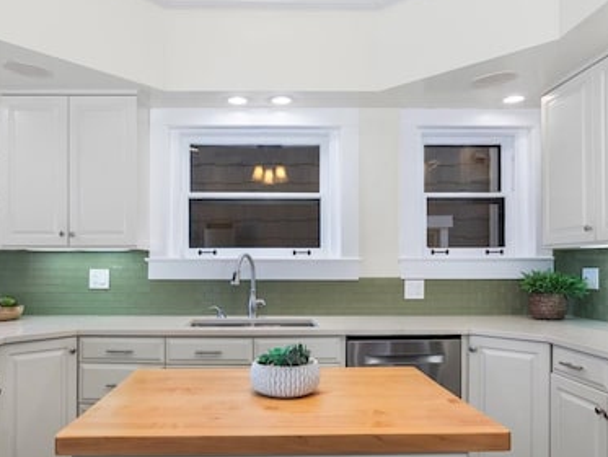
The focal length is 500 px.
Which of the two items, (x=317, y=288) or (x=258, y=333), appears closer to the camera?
(x=258, y=333)

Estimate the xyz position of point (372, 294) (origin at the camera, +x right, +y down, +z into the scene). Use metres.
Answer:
(0.43, 0.43, 3.30)

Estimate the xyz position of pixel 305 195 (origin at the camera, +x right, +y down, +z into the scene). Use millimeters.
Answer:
(1, -215, 3338)

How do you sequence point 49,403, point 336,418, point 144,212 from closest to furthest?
point 336,418 < point 49,403 < point 144,212

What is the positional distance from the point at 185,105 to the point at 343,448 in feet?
8.29

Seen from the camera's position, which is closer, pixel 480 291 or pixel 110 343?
pixel 110 343

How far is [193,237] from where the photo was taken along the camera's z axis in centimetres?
330

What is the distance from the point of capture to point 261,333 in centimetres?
264

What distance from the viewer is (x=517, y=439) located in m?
2.57

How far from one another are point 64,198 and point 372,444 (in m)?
2.39

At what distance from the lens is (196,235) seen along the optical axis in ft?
10.8

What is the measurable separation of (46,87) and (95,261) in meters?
1.08

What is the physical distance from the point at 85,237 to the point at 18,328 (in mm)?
626

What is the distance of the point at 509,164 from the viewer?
3.51 meters

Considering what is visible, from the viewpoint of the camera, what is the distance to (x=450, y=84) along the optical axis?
9.56 ft

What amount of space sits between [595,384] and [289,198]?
196cm

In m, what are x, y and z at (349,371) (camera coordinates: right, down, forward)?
(0.15, 0.50, 1.74)

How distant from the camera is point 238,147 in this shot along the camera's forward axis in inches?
132

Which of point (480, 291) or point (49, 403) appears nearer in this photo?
point (49, 403)

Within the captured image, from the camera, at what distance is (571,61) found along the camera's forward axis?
2.65 meters

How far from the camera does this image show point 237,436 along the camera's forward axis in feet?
3.58

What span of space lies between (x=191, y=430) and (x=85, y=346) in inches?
68.3

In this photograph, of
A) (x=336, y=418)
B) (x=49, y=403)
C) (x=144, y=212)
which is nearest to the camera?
(x=336, y=418)
